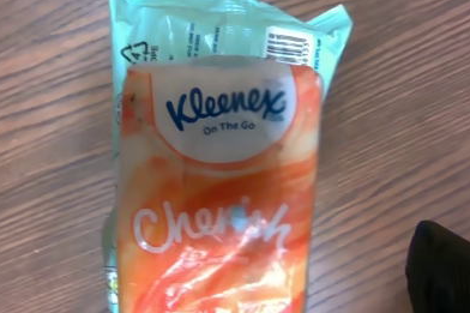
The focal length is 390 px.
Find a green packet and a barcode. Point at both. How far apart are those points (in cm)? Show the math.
Green packet: at (175, 24), depth ≈ 12.0 cm
Barcode: at (289, 42), depth ≈ 12.4 cm
Difference in the image plane ≈ 3.7 cm
Depth difference = 12.4 - 12.0 = 0.4 cm
Total distance = √(difference in the image plane² + depth difference²) = √(3.7² + 0.4²) = 3.7 cm
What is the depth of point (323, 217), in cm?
25.0
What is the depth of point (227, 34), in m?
0.122
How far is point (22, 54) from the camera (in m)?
0.219
